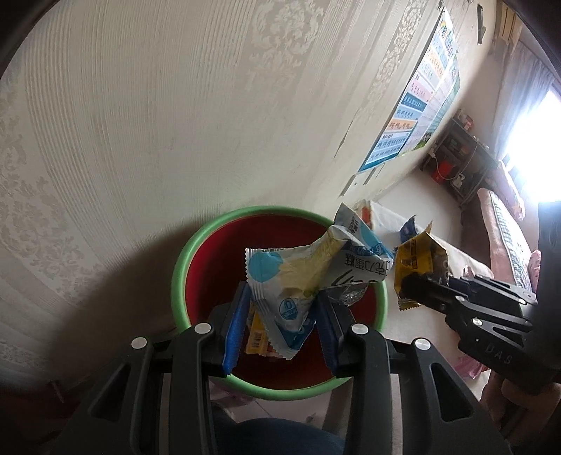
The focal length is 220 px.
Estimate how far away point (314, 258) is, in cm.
10.7
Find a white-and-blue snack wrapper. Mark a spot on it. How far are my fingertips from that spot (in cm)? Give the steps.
Where the fingertips would meet: at (280, 291), depth ≈ 13.1 cm
White-and-blue snack wrapper: at (285, 280), depth ≈ 10.9 cm
Ahead = object depth − fingertip depth = 10.9 − 13.1 = -2.2 cm
Right of the fingertips ≈ 0.2 cm
Down from the fingertips ≈ -1.2 cm
Straight-line distance = √(ahead² + right² + down²) = √((-2.2)² + 0.2² + (-1.2)²) = 2.5 cm
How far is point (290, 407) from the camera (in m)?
0.499
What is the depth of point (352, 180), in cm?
59.6
